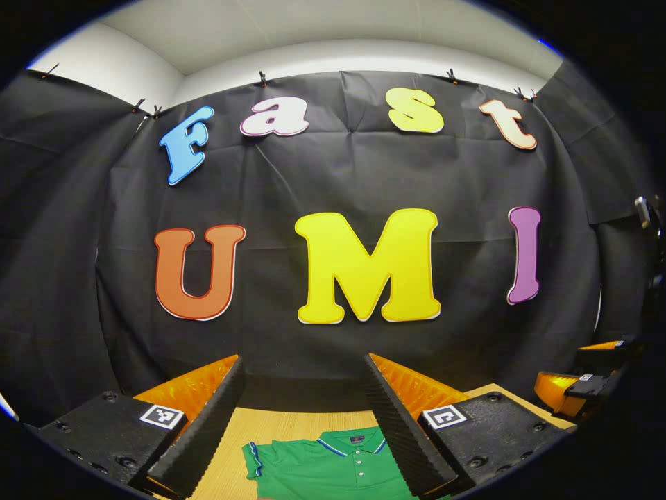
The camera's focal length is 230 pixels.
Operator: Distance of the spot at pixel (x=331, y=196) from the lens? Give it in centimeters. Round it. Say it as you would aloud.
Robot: forty-five centimetres
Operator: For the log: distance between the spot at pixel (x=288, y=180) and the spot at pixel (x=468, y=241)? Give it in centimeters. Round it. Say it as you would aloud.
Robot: forty-five centimetres
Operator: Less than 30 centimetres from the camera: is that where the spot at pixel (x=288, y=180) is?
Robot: no
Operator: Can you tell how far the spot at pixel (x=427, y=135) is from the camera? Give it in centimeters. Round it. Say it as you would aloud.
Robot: forty-nine centimetres
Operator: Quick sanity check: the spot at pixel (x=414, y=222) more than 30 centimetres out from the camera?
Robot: yes
